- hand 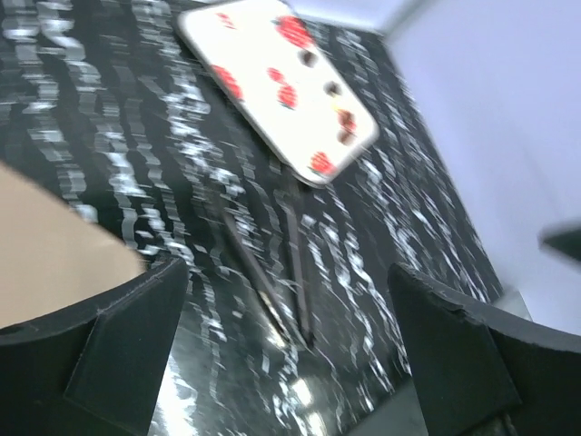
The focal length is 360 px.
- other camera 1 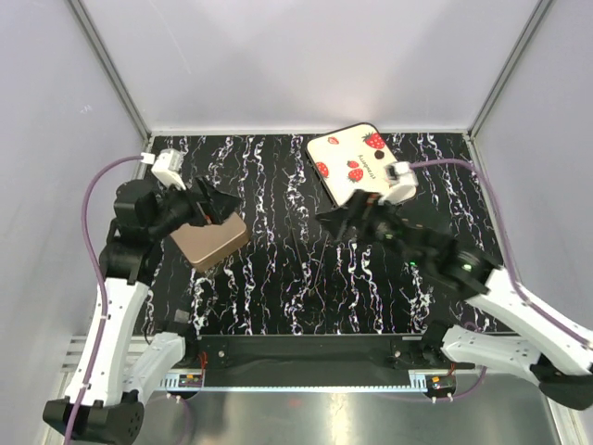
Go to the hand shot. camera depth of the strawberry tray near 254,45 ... 62.3 cm.
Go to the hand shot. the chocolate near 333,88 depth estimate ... 69.7 cm.
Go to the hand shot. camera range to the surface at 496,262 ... 82.8 cm.
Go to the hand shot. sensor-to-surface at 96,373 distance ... 8.1 cm.
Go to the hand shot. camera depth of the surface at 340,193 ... 62.2 cm.
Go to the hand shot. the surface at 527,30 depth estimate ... 71.0 cm.
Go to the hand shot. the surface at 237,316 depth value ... 44.8 cm.
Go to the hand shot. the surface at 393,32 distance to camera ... 91.9 cm.
